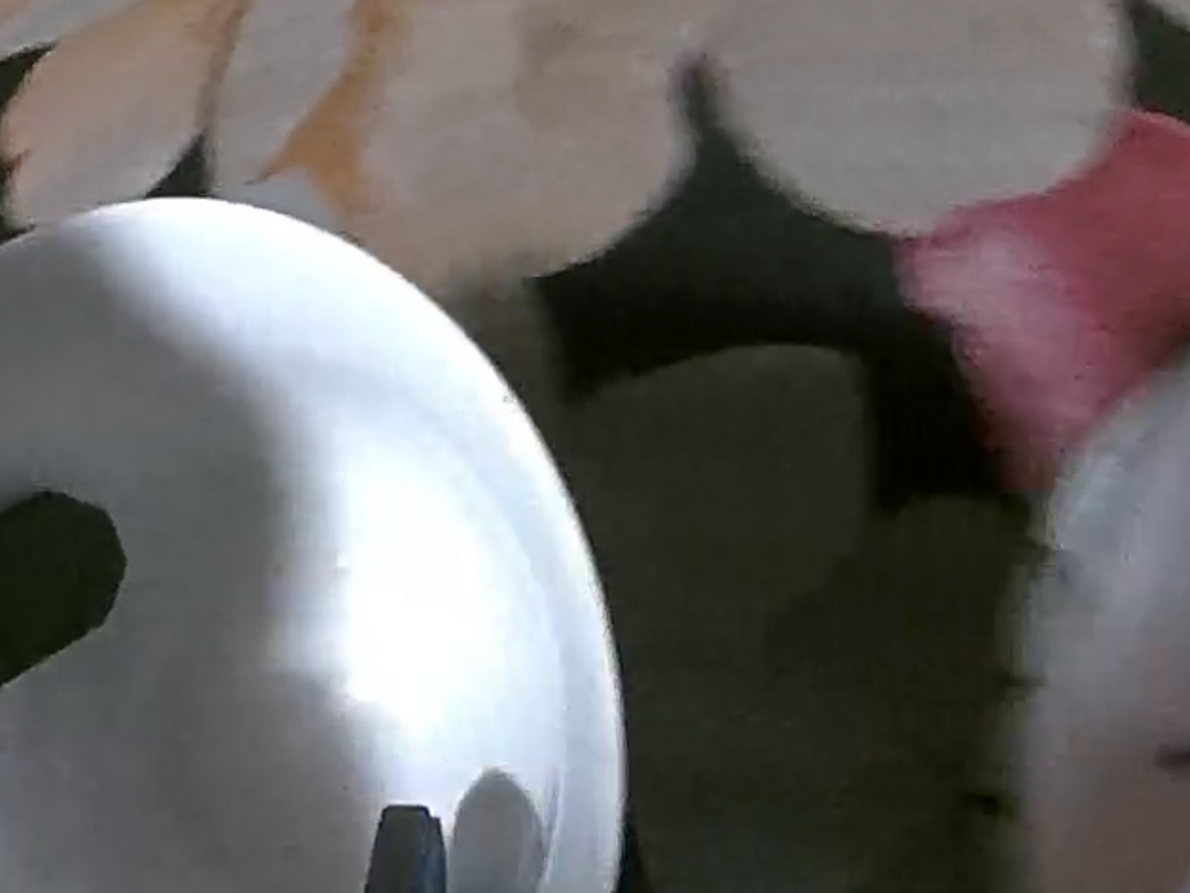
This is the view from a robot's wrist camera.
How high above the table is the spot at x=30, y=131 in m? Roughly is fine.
Its height is 0.00 metres.

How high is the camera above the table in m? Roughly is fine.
The camera is at 0.26 metres.

